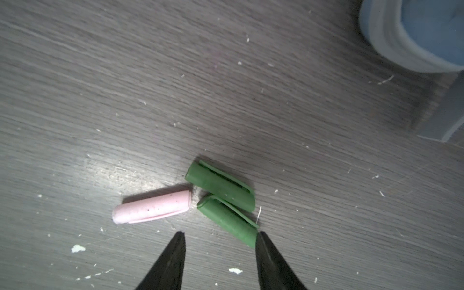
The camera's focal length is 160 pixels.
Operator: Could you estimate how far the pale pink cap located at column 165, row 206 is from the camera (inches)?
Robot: Around 4.7 in
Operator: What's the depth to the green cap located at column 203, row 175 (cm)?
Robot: Around 11.8 cm
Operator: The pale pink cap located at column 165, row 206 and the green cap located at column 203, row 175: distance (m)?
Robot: Around 0.035 m
